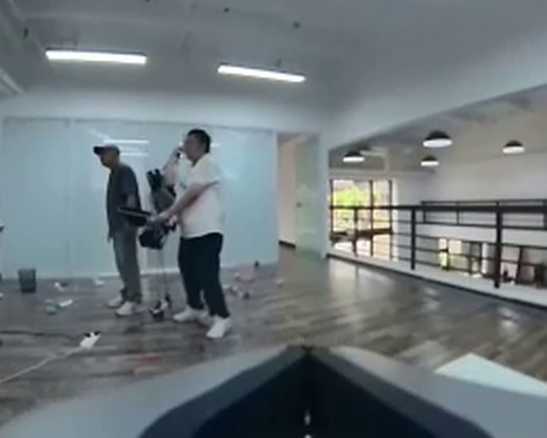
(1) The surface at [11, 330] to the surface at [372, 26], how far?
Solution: 5.21 m
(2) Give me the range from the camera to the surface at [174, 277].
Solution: 4.02 m
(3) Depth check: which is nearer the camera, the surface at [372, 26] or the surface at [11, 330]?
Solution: the surface at [11, 330]
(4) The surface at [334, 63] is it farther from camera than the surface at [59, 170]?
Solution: yes
